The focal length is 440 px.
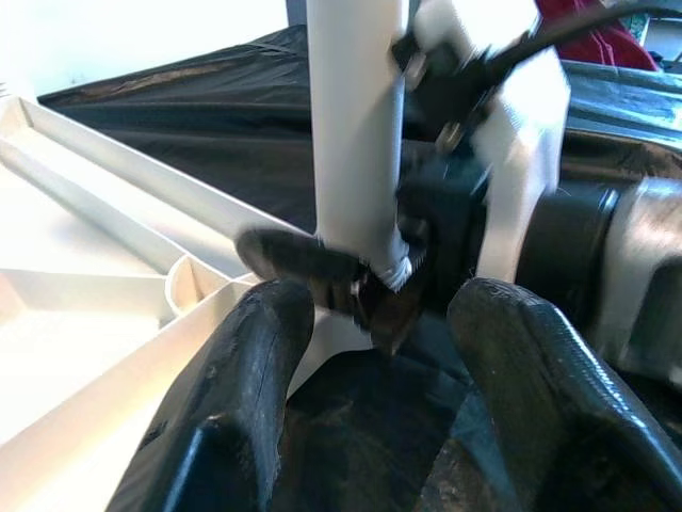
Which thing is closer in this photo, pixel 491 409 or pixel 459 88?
pixel 491 409

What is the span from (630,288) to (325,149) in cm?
10.6

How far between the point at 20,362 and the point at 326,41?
0.194 metres

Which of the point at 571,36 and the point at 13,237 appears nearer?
the point at 571,36

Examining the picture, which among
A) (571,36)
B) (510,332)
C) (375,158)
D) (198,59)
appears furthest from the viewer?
(198,59)

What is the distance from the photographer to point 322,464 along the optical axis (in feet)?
0.540

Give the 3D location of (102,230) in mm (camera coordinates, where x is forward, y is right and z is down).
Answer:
(266, -150, -13)

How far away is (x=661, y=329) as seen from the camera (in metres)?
0.112

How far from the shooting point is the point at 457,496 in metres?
0.156

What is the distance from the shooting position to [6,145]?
1.051 feet

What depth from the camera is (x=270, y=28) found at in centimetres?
78.9

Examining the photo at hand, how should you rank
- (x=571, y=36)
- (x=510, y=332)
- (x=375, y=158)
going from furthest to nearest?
(x=375, y=158)
(x=571, y=36)
(x=510, y=332)

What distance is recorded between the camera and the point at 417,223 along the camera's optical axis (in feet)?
0.488

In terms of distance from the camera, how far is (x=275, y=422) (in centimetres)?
7.2

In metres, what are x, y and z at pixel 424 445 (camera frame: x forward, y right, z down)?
(0.170, 0.030, 0.075)

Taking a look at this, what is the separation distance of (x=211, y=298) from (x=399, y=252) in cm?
8.1

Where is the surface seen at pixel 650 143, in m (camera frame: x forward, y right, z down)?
(0.362, 0.251, -0.090)

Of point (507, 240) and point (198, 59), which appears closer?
point (507, 240)

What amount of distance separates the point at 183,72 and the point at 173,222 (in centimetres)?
38.3

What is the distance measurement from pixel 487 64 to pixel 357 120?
5.3cm

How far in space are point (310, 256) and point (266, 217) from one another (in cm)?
9.0

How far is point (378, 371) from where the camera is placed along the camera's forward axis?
0.635 ft

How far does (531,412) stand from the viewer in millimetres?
68
